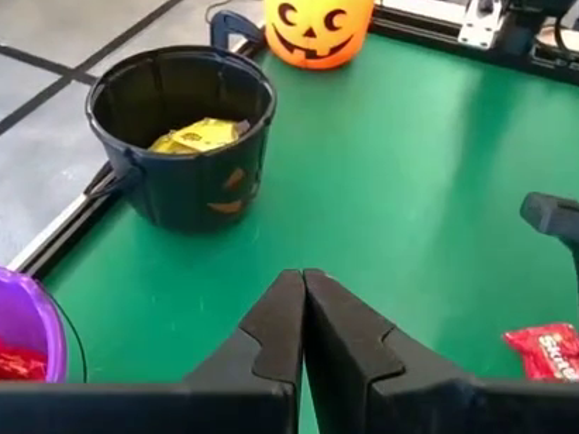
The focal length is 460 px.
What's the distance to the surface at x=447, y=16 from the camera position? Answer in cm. Somewhere near 81 cm.
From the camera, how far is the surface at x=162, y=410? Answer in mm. 35 mm from the camera.
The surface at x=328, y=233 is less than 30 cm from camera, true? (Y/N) N.
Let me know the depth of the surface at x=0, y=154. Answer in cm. Roughly 173 cm from the viewpoint.
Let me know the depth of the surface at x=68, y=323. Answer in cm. Roughly 41 cm from the viewpoint.
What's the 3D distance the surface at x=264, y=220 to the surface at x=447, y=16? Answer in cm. The distance is about 56 cm.
